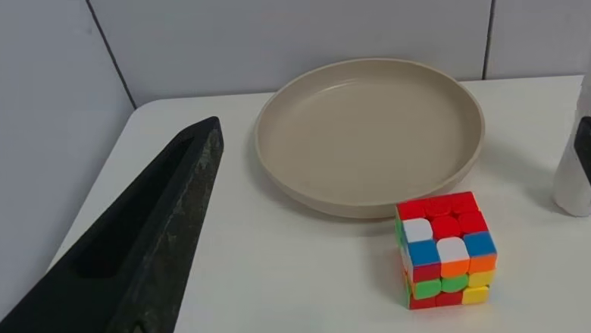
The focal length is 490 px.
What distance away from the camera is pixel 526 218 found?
1.250 feet

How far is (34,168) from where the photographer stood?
1.424 ft

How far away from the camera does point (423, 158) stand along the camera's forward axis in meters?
0.442

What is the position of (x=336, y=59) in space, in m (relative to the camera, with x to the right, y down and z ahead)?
(0.047, -0.118, 0.533)

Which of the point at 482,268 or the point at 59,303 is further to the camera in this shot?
the point at 482,268

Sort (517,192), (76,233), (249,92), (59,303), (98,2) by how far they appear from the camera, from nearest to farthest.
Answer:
(59,303) → (517,192) → (76,233) → (98,2) → (249,92)

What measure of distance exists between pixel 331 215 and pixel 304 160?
0.073m

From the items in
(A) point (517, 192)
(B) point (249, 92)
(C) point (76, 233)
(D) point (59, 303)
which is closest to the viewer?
(D) point (59, 303)

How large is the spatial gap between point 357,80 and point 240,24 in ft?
0.448

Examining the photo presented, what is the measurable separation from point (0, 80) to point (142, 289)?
1.261 feet

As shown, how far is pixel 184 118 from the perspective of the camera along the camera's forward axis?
1.820ft

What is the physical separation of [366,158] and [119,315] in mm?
395

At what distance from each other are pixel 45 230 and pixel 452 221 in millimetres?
341

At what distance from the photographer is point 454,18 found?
1.583ft

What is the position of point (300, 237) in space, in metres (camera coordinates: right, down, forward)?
(0.006, 0.057, 0.407)

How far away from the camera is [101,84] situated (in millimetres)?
539

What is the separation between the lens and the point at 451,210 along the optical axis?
32.9cm

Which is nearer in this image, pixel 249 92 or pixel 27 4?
pixel 27 4

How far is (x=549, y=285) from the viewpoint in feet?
1.102

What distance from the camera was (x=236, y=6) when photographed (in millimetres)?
502

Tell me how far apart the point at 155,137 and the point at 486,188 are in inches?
13.38

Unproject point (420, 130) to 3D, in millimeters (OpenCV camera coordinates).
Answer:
(123, -35, 469)

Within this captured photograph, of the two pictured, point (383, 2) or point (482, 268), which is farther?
point (383, 2)
